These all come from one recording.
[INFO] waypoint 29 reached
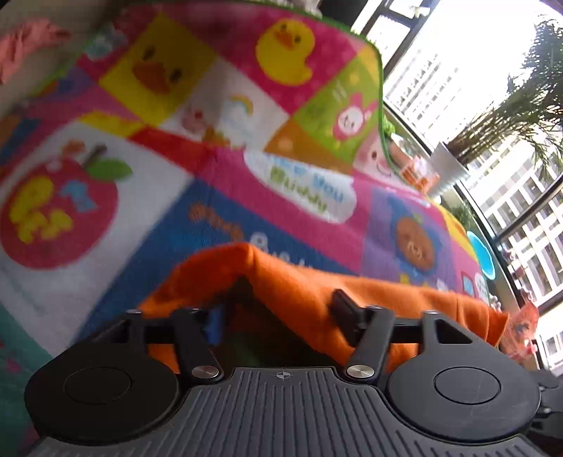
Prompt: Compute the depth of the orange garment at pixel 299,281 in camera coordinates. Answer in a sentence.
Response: The z-distance from the camera to the orange garment at pixel 299,281 is 133 mm.

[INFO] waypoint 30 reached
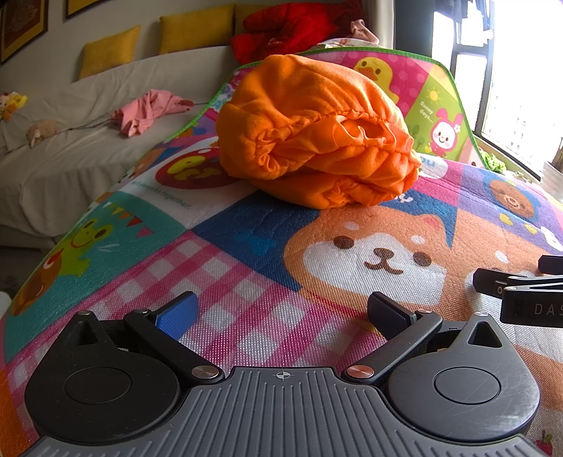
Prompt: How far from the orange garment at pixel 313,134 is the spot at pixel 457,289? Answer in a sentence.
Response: The vector from the spot at pixel 457,289 to the orange garment at pixel 313,134 has a length of 153 mm.

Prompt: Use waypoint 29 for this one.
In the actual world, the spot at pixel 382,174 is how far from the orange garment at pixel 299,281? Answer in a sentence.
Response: The spot at pixel 382,174 and the orange garment at pixel 299,281 are 558 mm apart.

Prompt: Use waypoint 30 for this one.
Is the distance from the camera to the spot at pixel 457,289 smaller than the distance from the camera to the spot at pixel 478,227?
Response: yes

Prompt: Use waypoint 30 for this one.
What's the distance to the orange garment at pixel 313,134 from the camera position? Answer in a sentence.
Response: The orange garment at pixel 313,134 appears at a camera distance of 172 mm.

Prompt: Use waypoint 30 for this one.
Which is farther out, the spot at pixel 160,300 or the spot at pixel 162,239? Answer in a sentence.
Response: As for the spot at pixel 160,300 and the spot at pixel 162,239, the farther away is the spot at pixel 162,239.

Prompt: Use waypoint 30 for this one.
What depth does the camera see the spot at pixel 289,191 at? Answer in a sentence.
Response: The spot at pixel 289,191 is at a depth of 223 mm.

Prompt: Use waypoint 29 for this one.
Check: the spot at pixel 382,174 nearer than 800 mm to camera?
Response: yes

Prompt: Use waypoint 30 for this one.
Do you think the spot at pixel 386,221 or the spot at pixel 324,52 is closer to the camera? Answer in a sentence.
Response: Comparing the spot at pixel 386,221 and the spot at pixel 324,52, the smaller distance from the camera belongs to the spot at pixel 386,221.

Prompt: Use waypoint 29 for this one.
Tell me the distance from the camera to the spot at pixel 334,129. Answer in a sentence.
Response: The spot at pixel 334,129 lies at roughly 539 mm from the camera.

